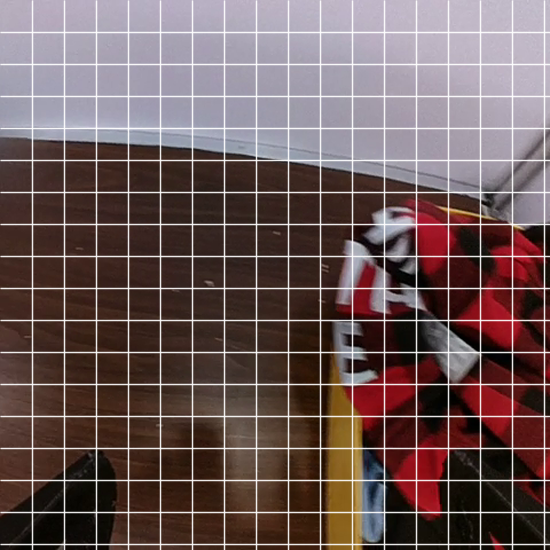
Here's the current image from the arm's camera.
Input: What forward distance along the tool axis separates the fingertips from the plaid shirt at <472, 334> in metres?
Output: 0.108
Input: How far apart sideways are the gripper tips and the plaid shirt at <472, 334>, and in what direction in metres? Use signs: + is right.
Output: 0.113
